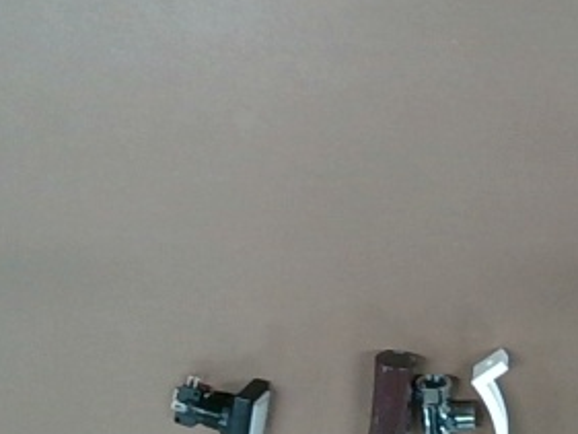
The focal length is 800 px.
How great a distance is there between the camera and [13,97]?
0.568 m

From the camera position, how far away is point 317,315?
555 millimetres

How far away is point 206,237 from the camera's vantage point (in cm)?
56.0

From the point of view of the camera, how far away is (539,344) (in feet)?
1.722

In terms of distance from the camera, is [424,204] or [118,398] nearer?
[424,204]

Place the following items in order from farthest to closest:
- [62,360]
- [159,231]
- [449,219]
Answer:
[62,360] → [159,231] → [449,219]

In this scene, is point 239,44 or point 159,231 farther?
point 159,231

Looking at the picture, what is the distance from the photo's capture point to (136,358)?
591 millimetres

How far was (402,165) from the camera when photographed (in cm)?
52.0

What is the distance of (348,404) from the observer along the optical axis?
22.20 inches

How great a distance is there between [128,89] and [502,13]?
0.249 metres

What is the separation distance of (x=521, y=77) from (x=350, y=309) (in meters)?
0.194

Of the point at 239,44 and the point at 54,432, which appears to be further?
the point at 54,432

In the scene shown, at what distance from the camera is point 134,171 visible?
1.841 feet

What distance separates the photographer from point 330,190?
53.5 centimetres

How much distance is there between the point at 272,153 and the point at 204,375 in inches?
6.60

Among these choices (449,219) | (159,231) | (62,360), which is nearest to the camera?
(449,219)

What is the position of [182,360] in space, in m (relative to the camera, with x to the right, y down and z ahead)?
(-0.073, 0.102, 0.584)

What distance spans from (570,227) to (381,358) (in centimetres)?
15.5

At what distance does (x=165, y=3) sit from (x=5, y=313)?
0.249 m

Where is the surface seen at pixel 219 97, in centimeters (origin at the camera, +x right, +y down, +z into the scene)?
(-4.4, -7.8, 53.8)

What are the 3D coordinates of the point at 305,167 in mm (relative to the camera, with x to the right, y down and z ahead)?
(12, -33, 535)

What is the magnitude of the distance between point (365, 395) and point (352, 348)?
0.119ft
